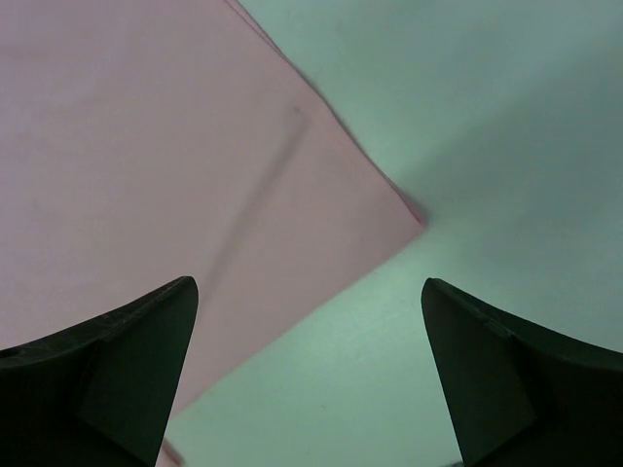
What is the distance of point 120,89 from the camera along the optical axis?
33.7 centimetres

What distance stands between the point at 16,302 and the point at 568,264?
0.546 m

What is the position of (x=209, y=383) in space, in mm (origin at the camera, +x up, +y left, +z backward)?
(-152, 100, -381)

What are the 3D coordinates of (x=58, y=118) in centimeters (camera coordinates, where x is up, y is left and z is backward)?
(10.9, 24.0, -36.3)

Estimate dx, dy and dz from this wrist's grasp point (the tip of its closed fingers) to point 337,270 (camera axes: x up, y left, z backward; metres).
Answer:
(-0.013, -0.026, -0.168)

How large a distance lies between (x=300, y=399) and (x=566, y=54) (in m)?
0.339

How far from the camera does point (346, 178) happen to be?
29.8 cm

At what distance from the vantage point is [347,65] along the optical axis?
28.1 cm

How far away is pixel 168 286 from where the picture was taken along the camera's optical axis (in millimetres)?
131

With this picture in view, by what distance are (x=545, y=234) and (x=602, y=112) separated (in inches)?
3.35

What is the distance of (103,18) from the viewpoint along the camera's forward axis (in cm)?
32.8

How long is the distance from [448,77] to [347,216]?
0.123 metres

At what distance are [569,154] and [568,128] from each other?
17 millimetres

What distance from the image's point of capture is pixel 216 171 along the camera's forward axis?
0.328m

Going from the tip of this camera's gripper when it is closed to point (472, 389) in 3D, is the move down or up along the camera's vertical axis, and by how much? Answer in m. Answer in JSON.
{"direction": "down", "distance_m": 0.023}

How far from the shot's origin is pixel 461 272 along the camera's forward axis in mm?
289

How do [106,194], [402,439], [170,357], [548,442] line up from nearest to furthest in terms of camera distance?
[548,442], [170,357], [402,439], [106,194]

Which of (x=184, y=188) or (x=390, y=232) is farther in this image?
(x=184, y=188)

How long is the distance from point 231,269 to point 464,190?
0.205 meters

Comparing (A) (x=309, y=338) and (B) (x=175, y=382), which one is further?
(A) (x=309, y=338)

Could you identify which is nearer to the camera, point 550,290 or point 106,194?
point 550,290

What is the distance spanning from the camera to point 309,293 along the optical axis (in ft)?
1.078

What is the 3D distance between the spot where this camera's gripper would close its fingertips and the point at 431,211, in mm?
169

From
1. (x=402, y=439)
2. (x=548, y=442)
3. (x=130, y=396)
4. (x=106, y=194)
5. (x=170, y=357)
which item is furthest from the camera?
(x=106, y=194)

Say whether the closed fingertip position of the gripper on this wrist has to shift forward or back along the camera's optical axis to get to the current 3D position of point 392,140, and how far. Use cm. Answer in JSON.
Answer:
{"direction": "forward", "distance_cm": 13.4}

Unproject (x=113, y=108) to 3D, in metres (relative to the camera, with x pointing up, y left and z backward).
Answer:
(0.112, 0.177, -0.343)

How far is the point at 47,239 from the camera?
0.399m
